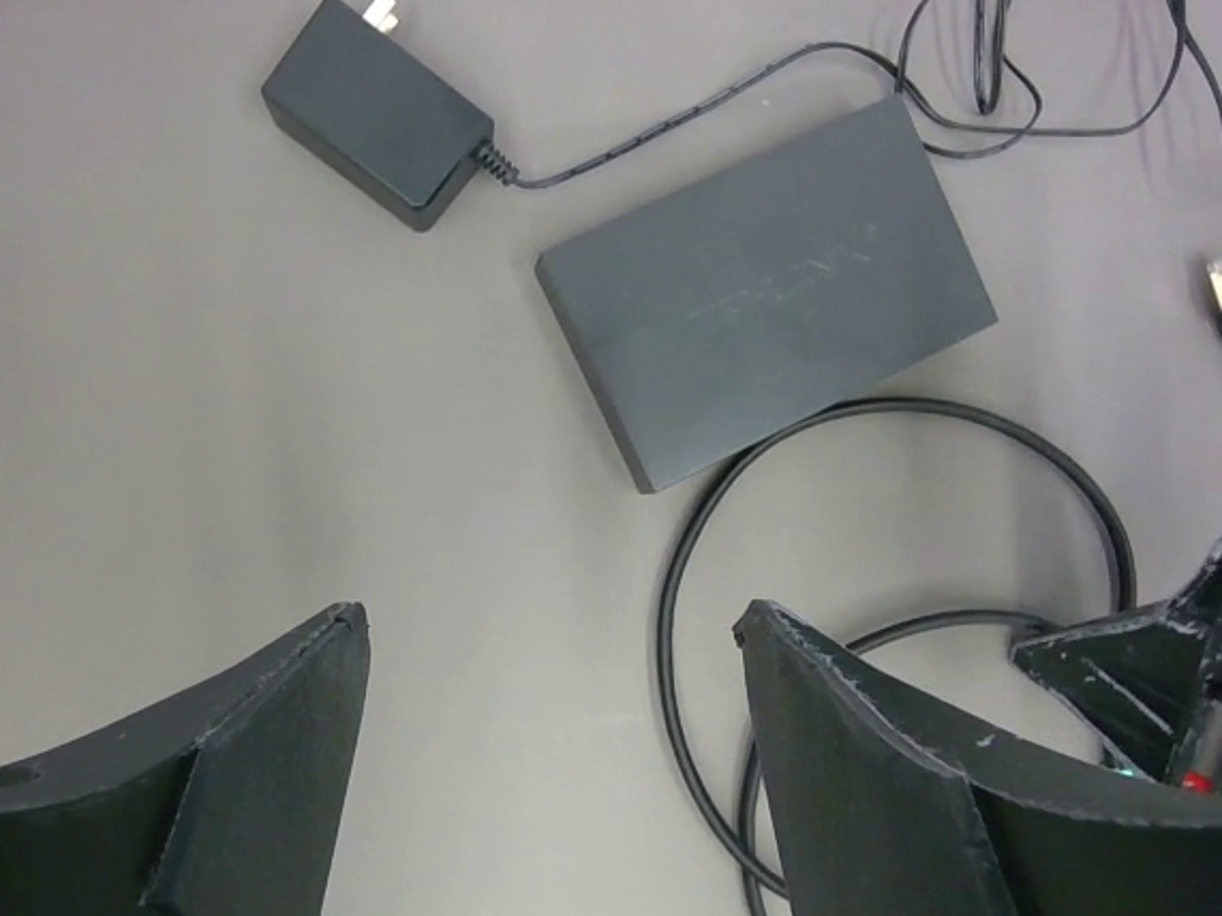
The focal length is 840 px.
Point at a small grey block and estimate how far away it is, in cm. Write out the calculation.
Pixel: (762, 294)
Edge pixels: (587, 377), (949, 208)
Span in pixels = sqrt((949 - 587)^2 + (377 - 208)^2) = 400 px
True span: about 16.3 cm
Depth = focal length * true span / span in pixels = 840 * 16.3 / 400 = 34.2 cm
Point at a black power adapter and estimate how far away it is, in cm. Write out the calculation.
Pixel: (349, 95)
Edge pixels: (336, 168), (418, 61)
Span in pixels = sqrt((418 - 336)^2 + (168 - 61)^2) = 135 px
True span: about 4.8 cm
Depth = focal length * true span / span in pixels = 840 * 4.8 / 135 = 29.9 cm
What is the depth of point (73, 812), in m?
0.061
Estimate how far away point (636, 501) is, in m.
0.341
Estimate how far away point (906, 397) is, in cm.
35.6
